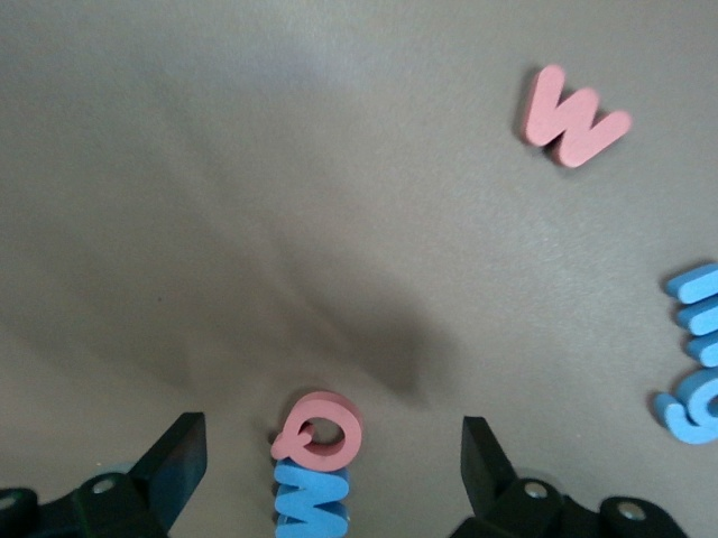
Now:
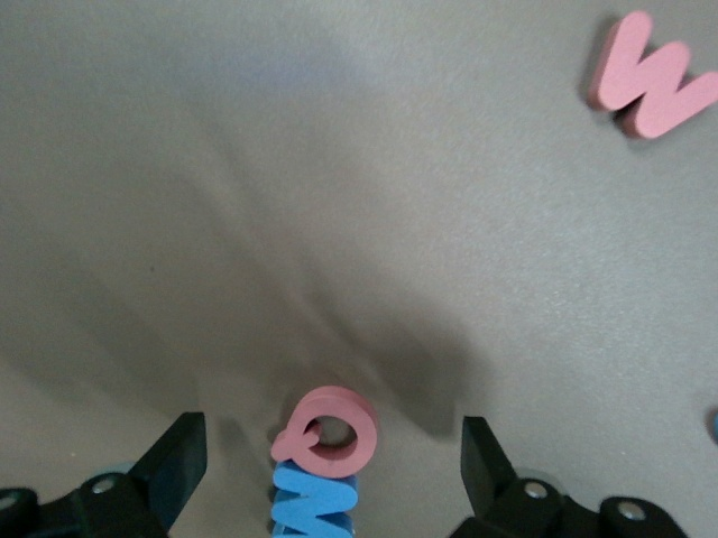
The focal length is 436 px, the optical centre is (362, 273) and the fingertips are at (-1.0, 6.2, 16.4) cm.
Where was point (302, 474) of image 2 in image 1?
[299, 470]
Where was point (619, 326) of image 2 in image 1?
[565, 325]
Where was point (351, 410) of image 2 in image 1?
[338, 412]
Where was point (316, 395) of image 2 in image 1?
[308, 399]
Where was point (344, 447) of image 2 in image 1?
[334, 444]
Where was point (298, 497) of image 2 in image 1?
[297, 490]
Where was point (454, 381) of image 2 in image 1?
[427, 368]
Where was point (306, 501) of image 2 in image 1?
[304, 493]
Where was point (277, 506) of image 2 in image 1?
[279, 499]
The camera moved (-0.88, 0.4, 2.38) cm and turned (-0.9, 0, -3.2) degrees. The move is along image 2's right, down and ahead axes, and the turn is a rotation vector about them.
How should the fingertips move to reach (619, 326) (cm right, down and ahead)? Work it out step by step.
Match in image 1: (565, 325)
Lens distortion: small
Without the rotation = (565, 325) rotated by (0.9, 0, 3.2) degrees = (562, 329)
Shift in x = 562 - 619 = -57 px
Pixels from centre = 562 - 362 = 200 px
Depth = (focal length * move right - pixels from centre * move ahead) / shift = (436 * (-0.88) - 200 * 2.38) / (-57) = (-383.68 - 476) / (-57) = -859.68 / (-57) = 15.1 cm
Right of the camera = (x - centre x) * depth / focal length = (619 - 362) * 15.1 / 436 = 8.9 cm
Down from the camera = (y - centre y) * depth / focal length = (326 - 273) * 15.1 / 436 = 1.8 cm
From the fingertips = (right, down, depth) - fingertips = (8.9, 1.8, 15.1) - (-1.0, 6.2, 16.4) = (9.9, -4.4, -1.3) cm
Between the fingers? no
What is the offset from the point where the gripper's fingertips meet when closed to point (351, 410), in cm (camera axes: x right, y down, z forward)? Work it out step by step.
Match in image 1: (338, 412)
Lens distortion: small
Without the rotation = (338, 412) rotated by (0.9, 0, 3.2) degrees = (331, 403)
Shift in x = 331 - 351 = -20 px
Pixels from centre = 331 - 362 = -31 px
Depth = (focal length * move right - pixels from centre * move ahead) / shift = (436 * (-0.88) - (-31) * 2.38) / (-20) = (-383.68 - (-73.78)) / (-20) = -309.9 / (-20) = 15.5 cm
Right of the camera = (x - centre x) * depth / focal length = (351 - 362) * 15.5 / 436 = -0.4 cm
Down from the camera = (y - centre y) * depth / focal length = (410 - 273) * 15.5 / 436 = 4.9 cm
From the fingertips = (right, down, depth) - fingertips = (-0.4, 4.9, 15.5) - (-1.0, 6.2, 16.4) = (0.6, -1.3, -0.9) cm
Between the fingers? maybe
